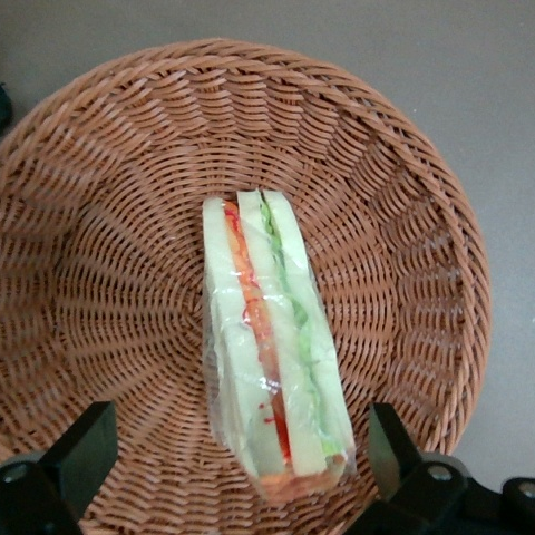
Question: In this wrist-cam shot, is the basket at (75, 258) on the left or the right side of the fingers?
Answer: That's left.

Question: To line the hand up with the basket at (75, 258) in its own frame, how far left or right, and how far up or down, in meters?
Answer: It's 0.114 meters left and 0.044 meters up.

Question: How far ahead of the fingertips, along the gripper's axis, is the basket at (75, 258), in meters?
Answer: Roughly 0.115 meters ahead of the tips.

